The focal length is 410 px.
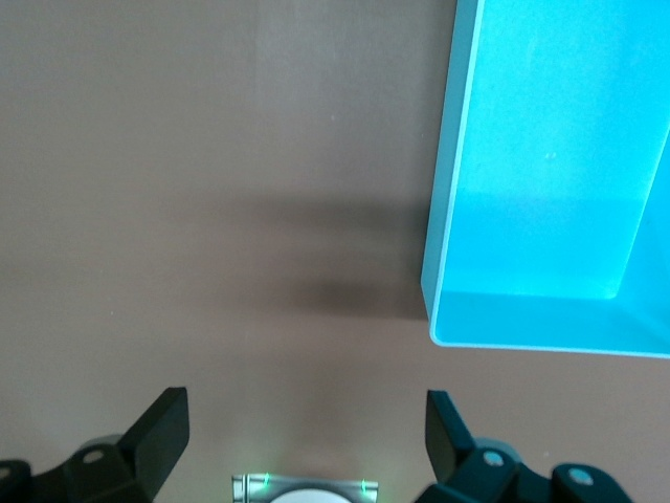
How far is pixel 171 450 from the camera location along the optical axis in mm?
135

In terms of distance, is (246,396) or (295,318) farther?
(246,396)

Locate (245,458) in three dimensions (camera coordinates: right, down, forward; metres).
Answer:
(-0.121, 0.270, 0.530)

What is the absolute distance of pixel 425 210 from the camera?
41.9 cm

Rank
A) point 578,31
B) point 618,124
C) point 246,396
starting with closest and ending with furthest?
1. point 578,31
2. point 618,124
3. point 246,396

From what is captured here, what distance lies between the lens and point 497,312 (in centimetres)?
40.4

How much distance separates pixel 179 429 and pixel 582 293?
17.46 inches

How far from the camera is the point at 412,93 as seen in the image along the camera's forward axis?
1.256 feet

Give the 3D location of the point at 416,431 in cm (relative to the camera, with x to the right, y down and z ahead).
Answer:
(10.0, 22.6, 51.2)

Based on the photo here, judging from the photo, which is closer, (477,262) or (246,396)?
(477,262)

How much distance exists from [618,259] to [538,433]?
0.24 meters

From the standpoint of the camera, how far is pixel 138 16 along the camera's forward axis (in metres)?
0.36

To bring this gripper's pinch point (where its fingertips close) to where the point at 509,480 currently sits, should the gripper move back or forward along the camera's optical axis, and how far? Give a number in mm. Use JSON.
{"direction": "back", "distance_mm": 67}

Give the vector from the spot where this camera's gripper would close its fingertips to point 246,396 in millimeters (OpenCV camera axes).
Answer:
(-101, 117, 334)

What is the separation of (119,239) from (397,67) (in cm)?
33.5

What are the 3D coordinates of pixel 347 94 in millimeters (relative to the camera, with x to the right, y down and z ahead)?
(9, -150, 384)

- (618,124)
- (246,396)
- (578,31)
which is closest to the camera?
(578,31)

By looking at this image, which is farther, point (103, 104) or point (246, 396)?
point (246, 396)

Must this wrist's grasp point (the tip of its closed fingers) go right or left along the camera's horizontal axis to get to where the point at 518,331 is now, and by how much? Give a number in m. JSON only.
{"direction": "right", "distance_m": 0.178}

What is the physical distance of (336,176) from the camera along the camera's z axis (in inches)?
16.11

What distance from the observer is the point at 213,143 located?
400 mm

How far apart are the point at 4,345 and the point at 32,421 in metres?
0.11

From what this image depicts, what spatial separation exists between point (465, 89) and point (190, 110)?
0.26m

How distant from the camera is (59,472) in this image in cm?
10.4

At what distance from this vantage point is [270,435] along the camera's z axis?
51.7cm

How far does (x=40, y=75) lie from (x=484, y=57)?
0.42 m

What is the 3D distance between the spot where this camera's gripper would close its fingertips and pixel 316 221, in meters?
0.28
